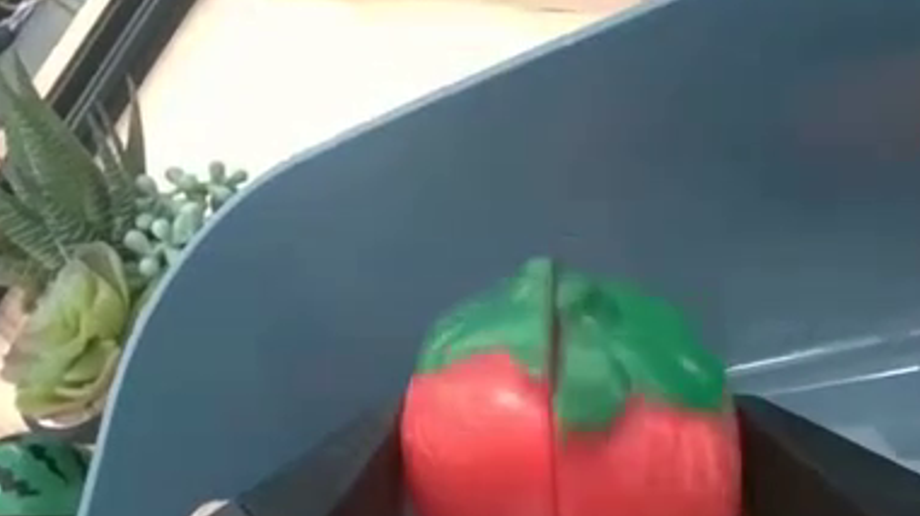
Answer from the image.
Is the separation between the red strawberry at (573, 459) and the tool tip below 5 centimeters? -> yes
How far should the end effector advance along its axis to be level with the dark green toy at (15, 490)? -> 159 millimeters
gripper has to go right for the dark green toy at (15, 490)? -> no
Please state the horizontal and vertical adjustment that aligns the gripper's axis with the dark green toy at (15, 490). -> 196 millimeters left, 123 millimeters down
